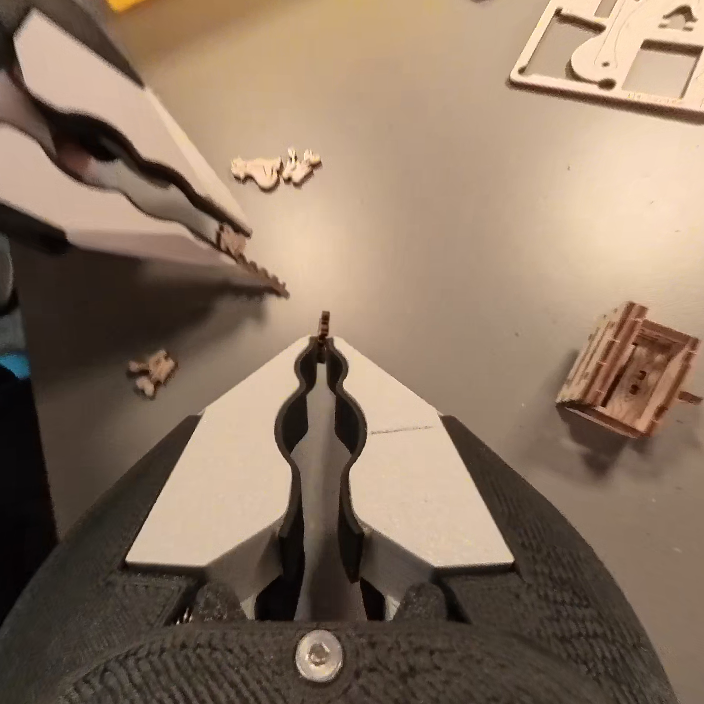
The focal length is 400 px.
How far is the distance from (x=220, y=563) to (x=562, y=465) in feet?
0.427

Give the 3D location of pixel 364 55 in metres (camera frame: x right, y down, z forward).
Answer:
(0.005, -0.169, 0.245)

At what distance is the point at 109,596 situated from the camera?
0.055 metres

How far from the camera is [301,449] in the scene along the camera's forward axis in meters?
0.161

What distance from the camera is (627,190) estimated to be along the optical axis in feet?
0.621

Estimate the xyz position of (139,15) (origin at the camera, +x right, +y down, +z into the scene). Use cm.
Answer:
(-15.3, -23.8, 29.3)

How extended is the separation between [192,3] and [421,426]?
34.8 cm

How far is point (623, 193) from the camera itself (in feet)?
0.620

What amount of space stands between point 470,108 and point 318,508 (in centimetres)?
20.9

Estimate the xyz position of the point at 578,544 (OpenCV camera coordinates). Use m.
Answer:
(0.037, 0.033, 0.068)

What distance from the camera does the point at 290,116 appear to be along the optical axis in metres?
0.234

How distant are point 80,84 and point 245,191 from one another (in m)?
0.082

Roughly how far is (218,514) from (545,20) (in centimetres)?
28.5

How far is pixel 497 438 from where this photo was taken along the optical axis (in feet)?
0.508

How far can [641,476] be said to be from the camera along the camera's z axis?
0.144m

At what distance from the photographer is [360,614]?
0.136 metres

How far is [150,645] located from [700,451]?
17.5 cm

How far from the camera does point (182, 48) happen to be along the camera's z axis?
0.272 m
